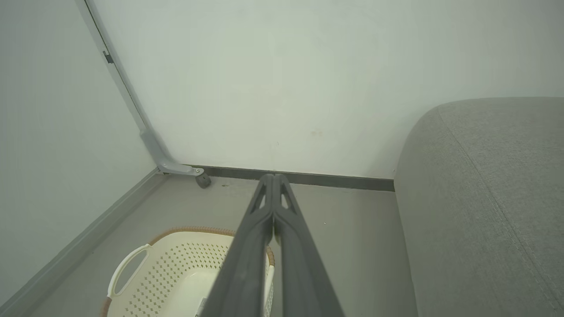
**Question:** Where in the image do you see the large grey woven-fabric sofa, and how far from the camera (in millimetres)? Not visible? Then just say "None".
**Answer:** x=484, y=198, 245 millimeters

